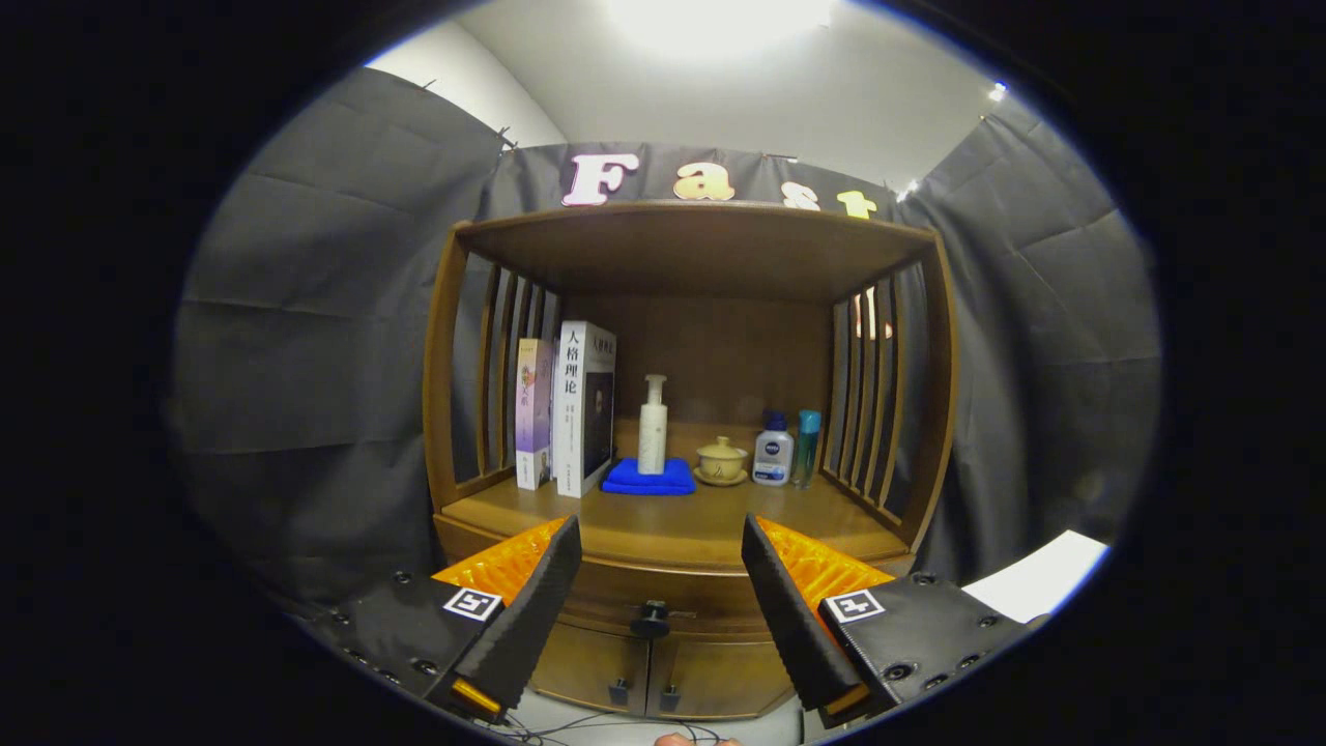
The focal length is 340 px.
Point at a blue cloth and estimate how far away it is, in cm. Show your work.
Pixel: (628, 483)
Endpoints: (607, 476), (692, 476)
Span in pixels = 692 − 607 = 85 px
Actual span ≈ 12.6 cm
Depth = focal length × actual span / span in pixels = 340 × 12.6 / 85 = 50.4 cm
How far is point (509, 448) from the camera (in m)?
0.478
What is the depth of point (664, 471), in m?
0.513
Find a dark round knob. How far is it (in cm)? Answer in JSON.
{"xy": [651, 628], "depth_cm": 24.0}
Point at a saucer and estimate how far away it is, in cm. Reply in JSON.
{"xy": [720, 483], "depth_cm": 50.1}
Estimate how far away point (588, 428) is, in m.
0.455
